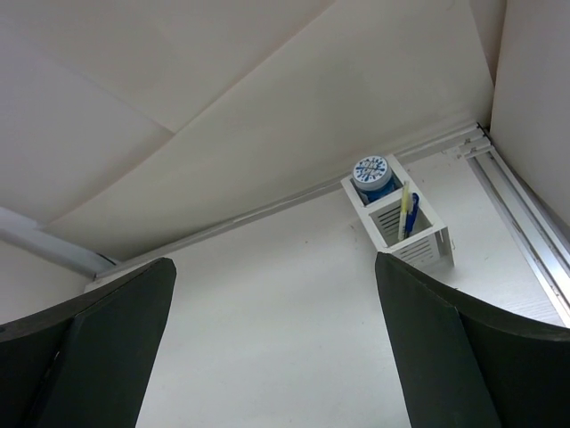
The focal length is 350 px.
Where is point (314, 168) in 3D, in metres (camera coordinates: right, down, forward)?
(0.066, -0.114, 0.827)

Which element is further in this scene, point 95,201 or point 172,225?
point 172,225

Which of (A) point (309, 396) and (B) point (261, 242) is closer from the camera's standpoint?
(A) point (309, 396)

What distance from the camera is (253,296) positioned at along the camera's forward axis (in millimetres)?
762

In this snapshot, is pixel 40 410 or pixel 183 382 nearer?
pixel 40 410

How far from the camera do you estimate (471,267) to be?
59.8 cm

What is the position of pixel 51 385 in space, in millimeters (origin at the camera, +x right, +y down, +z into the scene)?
(-49, 35, 72)

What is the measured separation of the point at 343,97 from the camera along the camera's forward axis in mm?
669

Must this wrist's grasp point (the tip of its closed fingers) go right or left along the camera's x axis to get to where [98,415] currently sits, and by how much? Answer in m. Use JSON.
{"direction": "left", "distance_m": 0.043}

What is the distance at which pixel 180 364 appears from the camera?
748mm

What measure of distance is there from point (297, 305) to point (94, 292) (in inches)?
24.75

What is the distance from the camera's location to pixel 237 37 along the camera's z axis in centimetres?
55.5

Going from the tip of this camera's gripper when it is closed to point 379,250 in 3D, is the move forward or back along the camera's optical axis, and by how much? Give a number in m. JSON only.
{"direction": "forward", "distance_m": 0.392}

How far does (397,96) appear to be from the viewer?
0.684 m

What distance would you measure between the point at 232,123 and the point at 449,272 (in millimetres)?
486

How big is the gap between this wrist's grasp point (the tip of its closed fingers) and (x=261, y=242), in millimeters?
694

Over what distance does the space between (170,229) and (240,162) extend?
325 mm

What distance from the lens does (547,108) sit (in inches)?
20.95

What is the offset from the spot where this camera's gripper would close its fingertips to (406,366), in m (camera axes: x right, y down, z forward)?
(0.044, 0.030, -0.035)

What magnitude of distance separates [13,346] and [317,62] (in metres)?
0.622

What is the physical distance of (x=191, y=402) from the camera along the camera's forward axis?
0.685 metres

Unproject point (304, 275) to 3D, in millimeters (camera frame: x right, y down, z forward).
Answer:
(36, 123, 735)

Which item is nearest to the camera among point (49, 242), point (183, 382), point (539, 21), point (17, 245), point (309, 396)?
point (539, 21)

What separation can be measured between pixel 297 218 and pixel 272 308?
0.219 meters

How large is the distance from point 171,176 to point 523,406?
80.2cm

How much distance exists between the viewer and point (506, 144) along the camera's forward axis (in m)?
0.687

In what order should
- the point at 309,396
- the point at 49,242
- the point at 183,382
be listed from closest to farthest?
the point at 309,396
the point at 183,382
the point at 49,242
